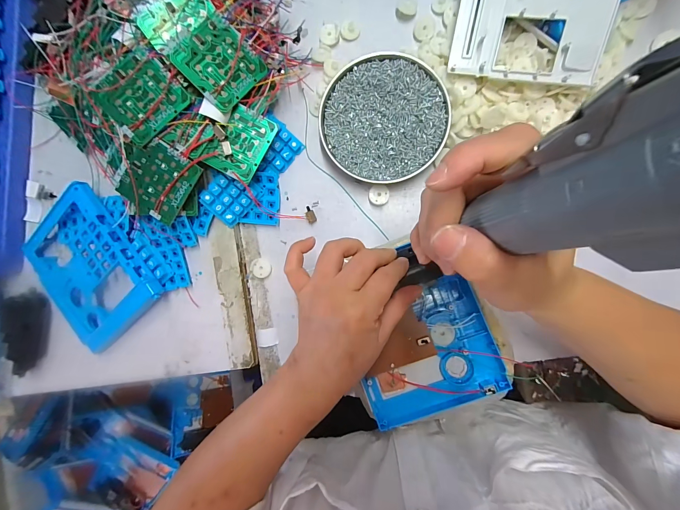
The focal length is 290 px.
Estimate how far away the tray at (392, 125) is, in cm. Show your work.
Edges: (318, 116), (451, 115)
Physical span ≈ 14.9 cm
Span in pixels = √((451 − 318)² + (116 − 115)²) = 133 px
Distance = focal length × physical span ÷ span in pixels = 290 × 14.9 ÷ 133 = 32.5 cm
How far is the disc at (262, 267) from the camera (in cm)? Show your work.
Edges: (250, 268), (272, 268)
Physical span ≈ 2.6 cm
Span in pixels = 272 − 250 = 22 px
Distance = focal length × physical span ÷ span in pixels = 290 × 2.6 ÷ 22 = 34.3 cm
